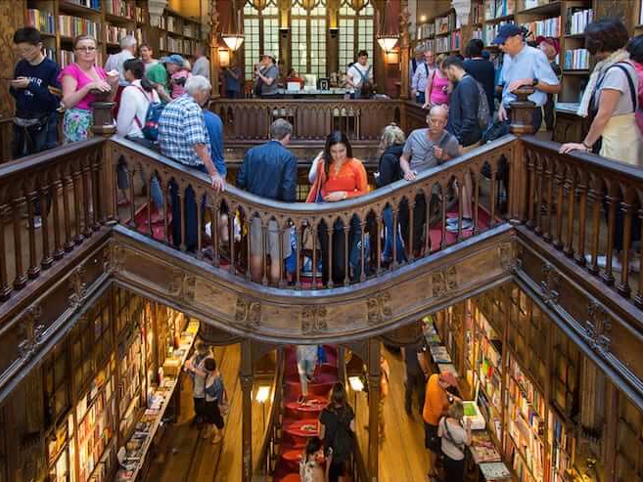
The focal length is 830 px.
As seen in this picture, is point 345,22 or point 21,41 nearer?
point 21,41

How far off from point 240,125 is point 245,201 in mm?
6277

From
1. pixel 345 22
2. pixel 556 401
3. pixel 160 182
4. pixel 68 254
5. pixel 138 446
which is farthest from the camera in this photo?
pixel 345 22

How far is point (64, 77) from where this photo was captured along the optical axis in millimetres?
4825

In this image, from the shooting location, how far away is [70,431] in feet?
18.2

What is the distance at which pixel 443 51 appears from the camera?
13355 mm

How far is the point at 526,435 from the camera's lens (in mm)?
6343

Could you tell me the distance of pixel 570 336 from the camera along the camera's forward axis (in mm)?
3582

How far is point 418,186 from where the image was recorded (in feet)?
15.5

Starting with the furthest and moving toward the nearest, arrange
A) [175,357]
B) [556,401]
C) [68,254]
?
1. [175,357]
2. [556,401]
3. [68,254]

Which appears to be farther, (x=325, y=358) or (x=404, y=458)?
(x=325, y=358)

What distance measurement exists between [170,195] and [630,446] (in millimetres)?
2894

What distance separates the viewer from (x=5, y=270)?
3.04 meters

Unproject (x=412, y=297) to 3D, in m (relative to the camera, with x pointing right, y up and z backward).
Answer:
(0.54, -0.34, -4.94)

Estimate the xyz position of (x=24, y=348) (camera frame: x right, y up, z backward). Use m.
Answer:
(-1.15, -0.42, -3.21)

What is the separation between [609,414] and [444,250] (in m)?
1.26

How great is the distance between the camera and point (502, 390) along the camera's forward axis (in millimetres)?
7065

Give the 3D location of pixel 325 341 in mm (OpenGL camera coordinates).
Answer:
(24, -619, -5102)

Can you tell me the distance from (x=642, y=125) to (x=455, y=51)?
350 inches

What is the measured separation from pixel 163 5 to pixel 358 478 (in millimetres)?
8612

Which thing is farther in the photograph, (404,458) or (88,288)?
(404,458)

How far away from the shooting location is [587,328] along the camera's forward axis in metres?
3.41

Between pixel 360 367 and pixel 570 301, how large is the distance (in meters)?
6.35
